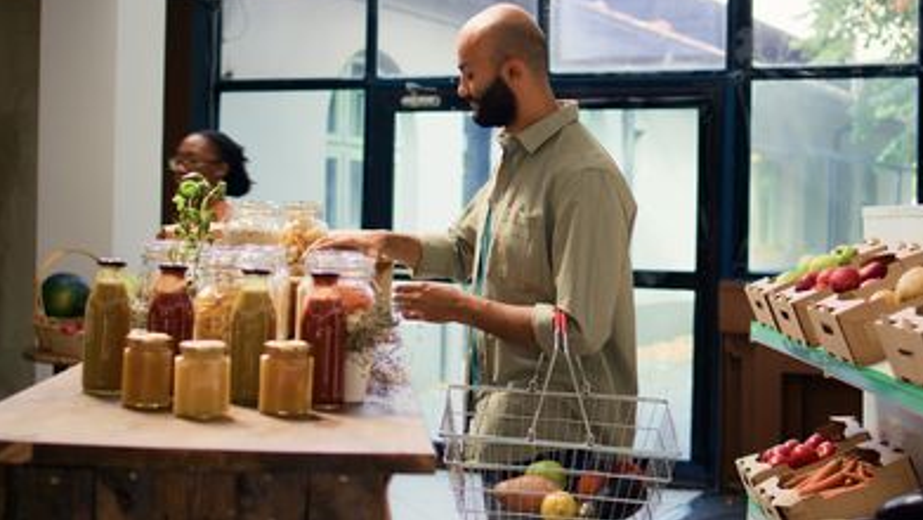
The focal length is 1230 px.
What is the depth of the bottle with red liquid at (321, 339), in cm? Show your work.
Edges: (323, 271), (323, 408)
Actual size ~ 22.4 cm
Size in the image = 408 - 271 = 137 px
Distance from the camera = focal length * actual size / size in the image = 1230 * 22.4 / 137 = 201.1 cm
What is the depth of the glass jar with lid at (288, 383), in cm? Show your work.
Edges: (285, 340), (285, 417)
Actual size ~ 12.0 cm
Size in the image = 417 - 340 = 77 px
Distance from the camera = focal length * actual size / size in the image = 1230 * 12.0 / 77 = 191.7 cm
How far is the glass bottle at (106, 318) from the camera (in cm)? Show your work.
Edges: (113, 257), (99, 397)
Actual size ~ 23.3 cm
Size in the image = sqrt((113 - 99)**2 + (397 - 257)**2) = 141 px
Distance from the camera = focal length * actual size / size in the image = 1230 * 23.3 / 141 = 203.3 cm
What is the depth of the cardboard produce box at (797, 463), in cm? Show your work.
Edges: (742, 484), (868, 436)
Actual size ~ 31.4 cm
Size in the image = sqrt((868 - 742)**2 + (484 - 436)**2) = 135 px
Distance from the camera = focal length * actual size / size in the image = 1230 * 31.4 / 135 = 286.1 cm
